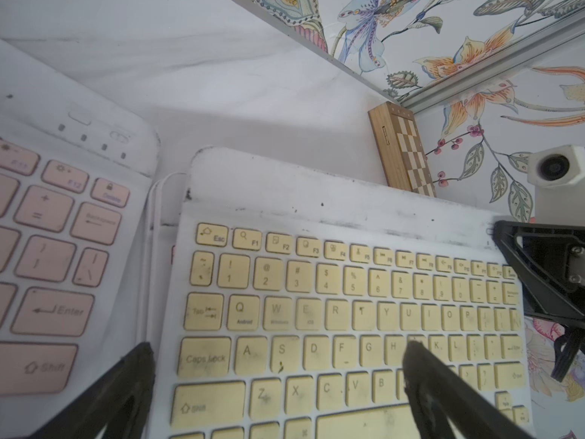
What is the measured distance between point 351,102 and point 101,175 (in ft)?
1.021

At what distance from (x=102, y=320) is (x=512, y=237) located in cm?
25.3

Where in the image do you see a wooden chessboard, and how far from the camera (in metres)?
[406,149], 0.376 metres

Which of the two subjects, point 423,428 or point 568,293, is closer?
point 423,428

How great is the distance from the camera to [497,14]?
0.393m

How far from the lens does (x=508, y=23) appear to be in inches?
16.41

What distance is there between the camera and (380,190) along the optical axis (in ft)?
0.511

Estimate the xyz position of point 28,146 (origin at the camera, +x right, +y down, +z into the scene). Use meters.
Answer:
(-0.102, -0.027, 0.093)

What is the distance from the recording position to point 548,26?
437 millimetres

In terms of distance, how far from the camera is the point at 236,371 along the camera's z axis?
10.1 cm

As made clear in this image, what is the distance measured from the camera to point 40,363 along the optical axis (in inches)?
3.36

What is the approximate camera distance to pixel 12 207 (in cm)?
8.7

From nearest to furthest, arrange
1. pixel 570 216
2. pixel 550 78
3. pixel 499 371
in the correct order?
1. pixel 499 371
2. pixel 570 216
3. pixel 550 78

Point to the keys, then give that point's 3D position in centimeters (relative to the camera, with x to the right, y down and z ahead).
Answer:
[313,306], at (0.9, 3.8, 12.1)

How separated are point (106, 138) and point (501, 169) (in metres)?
0.644

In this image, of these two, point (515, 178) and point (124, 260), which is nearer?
point (124, 260)

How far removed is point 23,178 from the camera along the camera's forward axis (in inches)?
3.55

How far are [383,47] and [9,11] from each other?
449mm

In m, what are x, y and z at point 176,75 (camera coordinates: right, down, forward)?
(-0.072, -0.083, 0.151)
